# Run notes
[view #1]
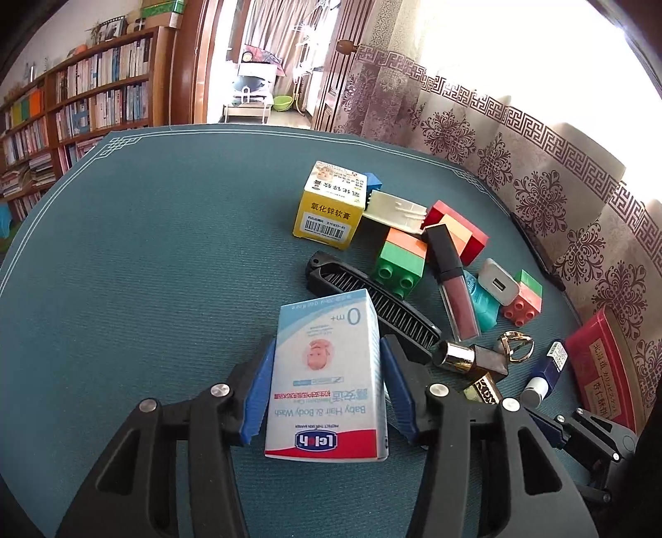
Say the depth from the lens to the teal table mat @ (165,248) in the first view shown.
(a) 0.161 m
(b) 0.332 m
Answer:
a
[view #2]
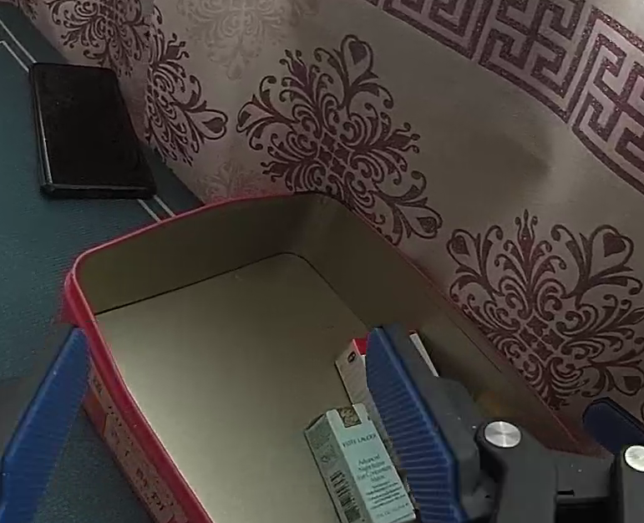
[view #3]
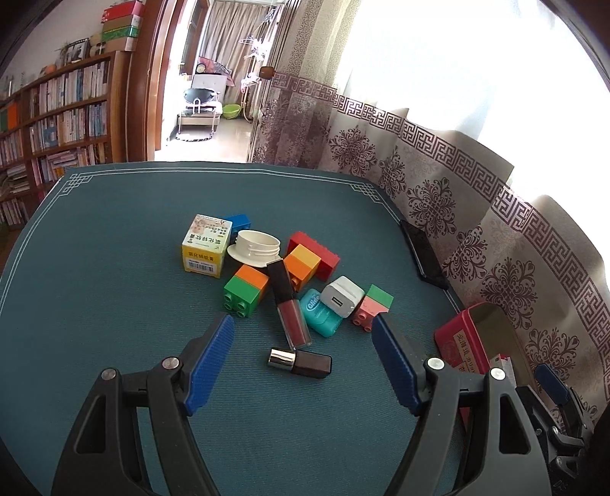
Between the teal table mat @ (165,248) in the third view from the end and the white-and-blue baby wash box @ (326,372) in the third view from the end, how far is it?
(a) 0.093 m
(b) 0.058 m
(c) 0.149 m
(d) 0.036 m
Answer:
c
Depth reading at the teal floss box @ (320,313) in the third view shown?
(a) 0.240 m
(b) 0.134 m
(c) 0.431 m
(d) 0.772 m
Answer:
a
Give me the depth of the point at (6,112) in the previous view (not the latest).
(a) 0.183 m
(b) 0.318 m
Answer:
b
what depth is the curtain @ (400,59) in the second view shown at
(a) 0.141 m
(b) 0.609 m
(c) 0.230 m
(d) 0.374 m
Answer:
c
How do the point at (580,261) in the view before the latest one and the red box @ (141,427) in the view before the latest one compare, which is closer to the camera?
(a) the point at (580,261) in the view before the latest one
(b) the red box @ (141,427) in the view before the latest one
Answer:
b
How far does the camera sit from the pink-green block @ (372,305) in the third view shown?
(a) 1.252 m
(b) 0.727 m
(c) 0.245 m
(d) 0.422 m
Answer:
c
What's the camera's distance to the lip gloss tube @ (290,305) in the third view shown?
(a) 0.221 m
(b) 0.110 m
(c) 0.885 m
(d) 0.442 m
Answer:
a
